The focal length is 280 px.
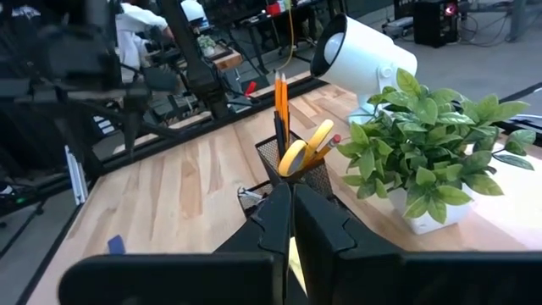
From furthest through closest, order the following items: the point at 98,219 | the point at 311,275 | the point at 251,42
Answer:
the point at 251,42, the point at 98,219, the point at 311,275

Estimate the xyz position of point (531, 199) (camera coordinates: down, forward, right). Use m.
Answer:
(0.053, 0.294, 0.282)

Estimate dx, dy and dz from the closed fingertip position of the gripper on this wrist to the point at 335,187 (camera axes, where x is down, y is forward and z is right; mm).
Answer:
(37, 297, 87)

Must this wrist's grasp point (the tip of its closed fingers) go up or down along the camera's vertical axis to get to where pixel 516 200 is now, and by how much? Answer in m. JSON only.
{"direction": "down", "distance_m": 0.036}

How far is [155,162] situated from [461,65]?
2.94 metres

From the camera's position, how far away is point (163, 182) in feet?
1.91

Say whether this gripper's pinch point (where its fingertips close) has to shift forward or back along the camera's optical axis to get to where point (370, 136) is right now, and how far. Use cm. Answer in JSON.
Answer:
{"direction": "forward", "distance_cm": 15.7}

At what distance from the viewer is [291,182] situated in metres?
0.30

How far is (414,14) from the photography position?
3283mm

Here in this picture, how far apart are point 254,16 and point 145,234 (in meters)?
4.25

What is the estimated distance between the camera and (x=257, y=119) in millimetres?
717

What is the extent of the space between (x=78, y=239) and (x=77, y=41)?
0.39m

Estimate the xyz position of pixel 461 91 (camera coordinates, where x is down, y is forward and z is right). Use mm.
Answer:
(-475, 2195, 1540)

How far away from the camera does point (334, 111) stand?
2.029 feet

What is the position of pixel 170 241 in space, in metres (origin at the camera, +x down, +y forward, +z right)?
(0.138, 0.418, -0.151)

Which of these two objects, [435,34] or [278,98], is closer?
[278,98]

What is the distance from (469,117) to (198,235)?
14.19 inches

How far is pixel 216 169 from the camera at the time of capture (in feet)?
1.84

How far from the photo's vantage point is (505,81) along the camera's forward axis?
6.928 ft

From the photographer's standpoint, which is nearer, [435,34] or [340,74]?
[340,74]

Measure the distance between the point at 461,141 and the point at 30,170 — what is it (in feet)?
13.91

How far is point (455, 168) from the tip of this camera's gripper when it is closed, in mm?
163

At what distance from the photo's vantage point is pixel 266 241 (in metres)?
0.06

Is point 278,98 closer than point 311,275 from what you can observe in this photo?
No

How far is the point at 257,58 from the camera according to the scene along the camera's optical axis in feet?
14.38

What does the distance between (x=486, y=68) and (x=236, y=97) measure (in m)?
2.61

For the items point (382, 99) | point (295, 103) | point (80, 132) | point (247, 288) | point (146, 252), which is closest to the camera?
point (247, 288)
